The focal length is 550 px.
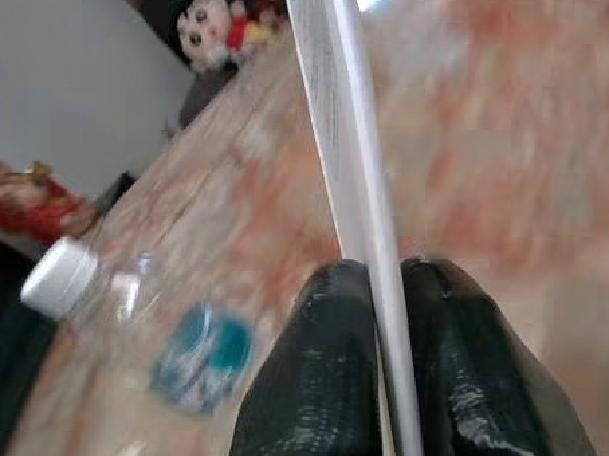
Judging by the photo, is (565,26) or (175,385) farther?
(565,26)

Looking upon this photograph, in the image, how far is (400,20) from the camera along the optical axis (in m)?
0.499

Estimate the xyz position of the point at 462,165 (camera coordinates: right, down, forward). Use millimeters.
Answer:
(87, -35, 296)

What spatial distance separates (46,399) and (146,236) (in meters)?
0.212

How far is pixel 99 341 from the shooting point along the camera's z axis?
23.6 centimetres

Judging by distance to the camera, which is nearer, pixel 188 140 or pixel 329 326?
pixel 329 326

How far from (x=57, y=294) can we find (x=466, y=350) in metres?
0.202

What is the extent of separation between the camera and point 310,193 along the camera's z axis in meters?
0.419

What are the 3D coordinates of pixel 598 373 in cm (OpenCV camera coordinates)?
(9.7, 4.8, 17.2)

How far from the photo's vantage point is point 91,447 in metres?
0.439

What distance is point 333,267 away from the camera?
0.081 metres

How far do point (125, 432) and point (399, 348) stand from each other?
1.290ft

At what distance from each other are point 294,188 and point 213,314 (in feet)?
0.677

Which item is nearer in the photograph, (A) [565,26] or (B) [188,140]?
(A) [565,26]

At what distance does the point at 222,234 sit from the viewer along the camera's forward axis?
50.8 centimetres

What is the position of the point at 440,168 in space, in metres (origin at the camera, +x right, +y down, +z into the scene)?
(0.079, -0.035, 0.310)

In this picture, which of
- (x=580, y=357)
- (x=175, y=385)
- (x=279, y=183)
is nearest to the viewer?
(x=580, y=357)

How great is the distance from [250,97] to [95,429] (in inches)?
17.92

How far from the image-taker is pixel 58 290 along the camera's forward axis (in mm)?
226

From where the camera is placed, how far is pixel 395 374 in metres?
0.070

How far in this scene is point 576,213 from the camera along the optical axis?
0.219m

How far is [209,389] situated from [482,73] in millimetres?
249

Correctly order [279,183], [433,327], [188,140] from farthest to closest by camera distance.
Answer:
[188,140] > [279,183] > [433,327]
